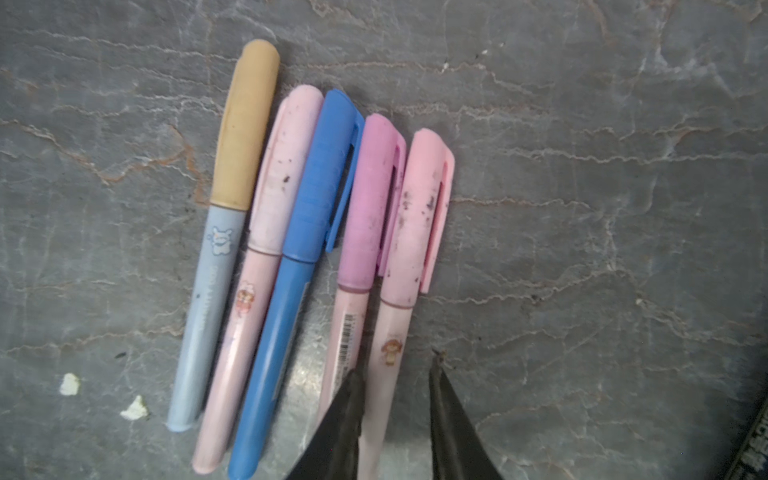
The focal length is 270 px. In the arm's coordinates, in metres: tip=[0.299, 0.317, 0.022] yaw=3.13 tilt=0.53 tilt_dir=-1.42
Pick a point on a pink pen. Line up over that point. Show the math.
Pink pen: at (422, 209)
Where the gripper would land: (390, 385)
Gap right in the image ≈ 0.011 m
Gap up in the image ≈ 0.057 m
Image right, in the arm's axes = (cos(yaw), sin(yaw)) = (cos(3.13), sin(3.13)) = (-1.000, 0.012)
Image up, in the arm's axes = (-sin(yaw), cos(yaw)) = (-0.012, -1.000)
Move = gap right * image right + gap up * image up = 0.011 * (-1.000, 0.012) + 0.057 * (-0.012, -1.000) = (-0.012, -0.057) m
Target = tip + move = (0.299, 0.317) + (-0.012, -0.057) = (0.287, 0.260) m
Length of the move = sqrt((-0.012)^2 + (-0.057)^2) = 0.058 m
Already lined up (within 0.02 m)? 0.058 >= 0.02, so no
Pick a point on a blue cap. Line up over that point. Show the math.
Blue cap: at (340, 122)
Where the gripper would land: (390, 385)
Gap right in the image ≈ -0.018 m
Gap up in the image ≈ 0.087 m
Image right, in the arm's axes = (cos(yaw), sin(yaw)) = (cos(3.13), sin(3.13)) = (-1.000, 0.012)
Image up, in the arm's axes = (-sin(yaw), cos(yaw)) = (-0.012, -1.000)
Move = gap right * image right + gap up * image up = -0.018 * (-1.000, 0.012) + 0.087 * (-0.012, -1.000) = (0.017, -0.087) m
Target = tip + move = (0.299, 0.317) + (0.017, -0.087) = (0.316, 0.230) m
Length of the move = sqrt(0.017^2 + (-0.087)^2) = 0.089 m
Already lined up (within 0.02 m)? 0.089 >= 0.02, so no
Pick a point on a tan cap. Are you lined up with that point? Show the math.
Tan cap: at (254, 79)
Where the gripper would land: (390, 385)
Gap right in the image ≈ -0.049 m
Gap up in the image ≈ 0.102 m
Image right, in the arm's axes = (cos(yaw), sin(yaw)) = (cos(3.13), sin(3.13)) = (-1.000, 0.012)
Image up, in the arm's axes = (-sin(yaw), cos(yaw)) = (-0.012, -1.000)
Move = gap right * image right + gap up * image up = -0.049 * (-1.000, 0.012) + 0.102 * (-0.012, -1.000) = (0.048, -0.103) m
Target = tip + move = (0.299, 0.317) + (0.048, -0.103) = (0.347, 0.214) m
Length of the move = sqrt(0.048^2 + (-0.103)^2) = 0.114 m
Lined up (within 0.02 m)? 0.114 >= 0.02, so no
